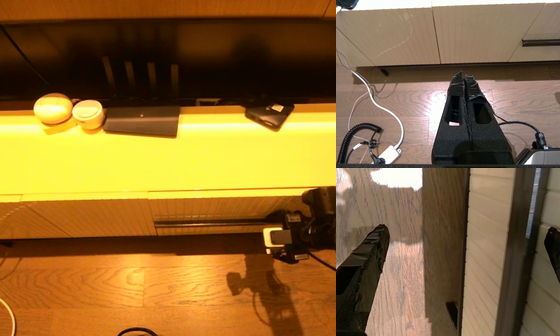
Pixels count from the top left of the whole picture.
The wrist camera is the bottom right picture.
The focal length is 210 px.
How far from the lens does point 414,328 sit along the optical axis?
478mm

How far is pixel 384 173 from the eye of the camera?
34.5 cm

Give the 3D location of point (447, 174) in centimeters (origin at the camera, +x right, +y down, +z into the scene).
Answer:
(0.0, -14.2, 37.0)

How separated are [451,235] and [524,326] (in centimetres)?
27.2

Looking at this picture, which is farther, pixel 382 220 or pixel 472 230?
pixel 382 220

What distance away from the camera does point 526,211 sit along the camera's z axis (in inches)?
5.25

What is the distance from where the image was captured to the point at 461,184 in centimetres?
38.2

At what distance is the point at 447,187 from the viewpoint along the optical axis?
378 mm

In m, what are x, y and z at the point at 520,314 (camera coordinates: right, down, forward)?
(0.058, 0.050, 0.165)

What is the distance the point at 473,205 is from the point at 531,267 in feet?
0.441

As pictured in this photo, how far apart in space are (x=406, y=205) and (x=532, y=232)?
0.280m

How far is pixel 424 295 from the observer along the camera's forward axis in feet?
1.482

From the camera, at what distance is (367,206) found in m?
0.357

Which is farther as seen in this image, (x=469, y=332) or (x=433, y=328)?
(x=433, y=328)

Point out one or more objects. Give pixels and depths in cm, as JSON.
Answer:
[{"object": "handle strip", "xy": [518, 235], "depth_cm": 14.4}]

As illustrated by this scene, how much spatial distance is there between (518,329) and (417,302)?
12.28 inches

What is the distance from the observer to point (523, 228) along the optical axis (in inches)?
5.43

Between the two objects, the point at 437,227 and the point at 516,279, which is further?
the point at 437,227
